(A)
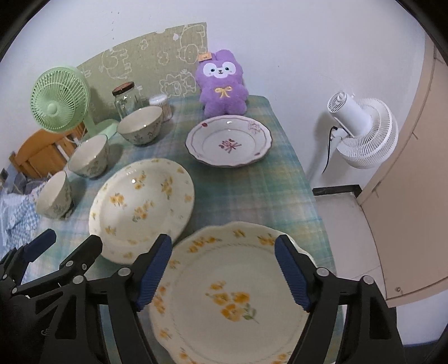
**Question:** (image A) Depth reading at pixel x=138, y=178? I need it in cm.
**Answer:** 31.0 cm.

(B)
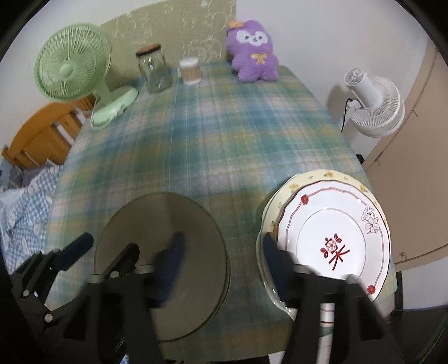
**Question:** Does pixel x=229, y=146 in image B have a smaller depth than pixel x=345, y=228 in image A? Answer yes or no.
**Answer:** Yes.

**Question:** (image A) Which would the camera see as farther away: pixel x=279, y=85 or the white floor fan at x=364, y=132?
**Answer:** Pixel x=279, y=85.

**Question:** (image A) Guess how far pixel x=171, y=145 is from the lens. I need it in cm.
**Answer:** 38.8 cm.

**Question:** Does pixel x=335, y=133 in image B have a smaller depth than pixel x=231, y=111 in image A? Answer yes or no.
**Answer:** Yes.

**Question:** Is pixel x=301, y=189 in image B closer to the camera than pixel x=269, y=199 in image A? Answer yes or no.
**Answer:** Yes.

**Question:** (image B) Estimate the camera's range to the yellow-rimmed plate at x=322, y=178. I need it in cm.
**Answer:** 20.8 cm.

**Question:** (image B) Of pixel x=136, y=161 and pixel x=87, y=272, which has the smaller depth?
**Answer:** Pixel x=87, y=272.

